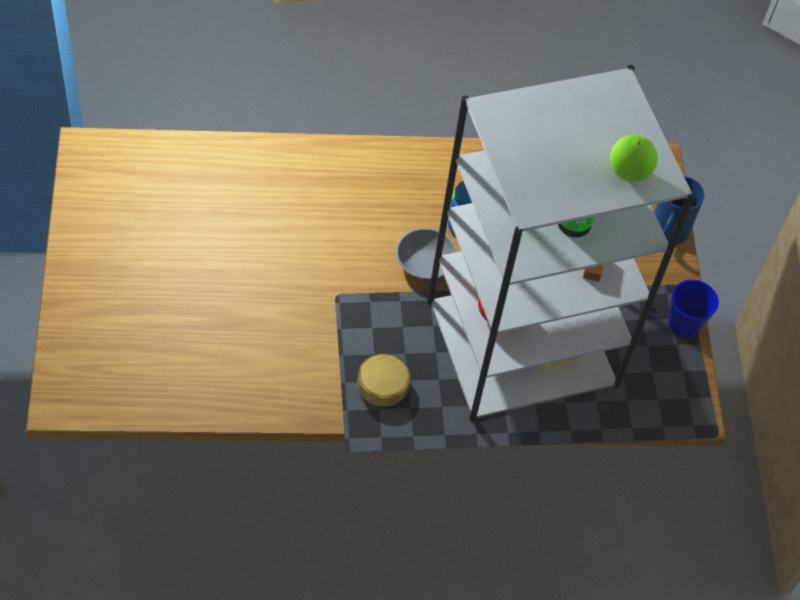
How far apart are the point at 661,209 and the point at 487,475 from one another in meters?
0.780

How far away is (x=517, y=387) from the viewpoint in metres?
2.598

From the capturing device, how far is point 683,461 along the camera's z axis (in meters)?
3.297

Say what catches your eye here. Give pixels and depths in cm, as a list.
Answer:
- bowl [421,252]: 273.3 cm

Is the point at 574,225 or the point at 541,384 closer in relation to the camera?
the point at 574,225

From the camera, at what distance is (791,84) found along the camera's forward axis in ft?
12.754

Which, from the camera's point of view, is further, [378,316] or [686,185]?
[378,316]

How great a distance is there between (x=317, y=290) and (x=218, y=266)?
0.176 metres

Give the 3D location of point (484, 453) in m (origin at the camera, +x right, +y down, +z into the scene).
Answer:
(0.176, 0.321, 3.271)

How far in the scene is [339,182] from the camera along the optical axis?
2.806 m

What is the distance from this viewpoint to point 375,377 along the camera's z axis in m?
2.556

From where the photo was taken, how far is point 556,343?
249.3cm

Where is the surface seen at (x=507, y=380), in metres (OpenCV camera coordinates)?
(0.179, 0.134, 2.604)

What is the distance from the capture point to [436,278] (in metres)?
2.613

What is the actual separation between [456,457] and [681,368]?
0.739m

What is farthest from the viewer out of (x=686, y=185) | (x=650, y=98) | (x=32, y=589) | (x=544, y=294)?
(x=650, y=98)

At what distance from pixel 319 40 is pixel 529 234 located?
1.708 metres

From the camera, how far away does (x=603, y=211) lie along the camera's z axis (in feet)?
7.019
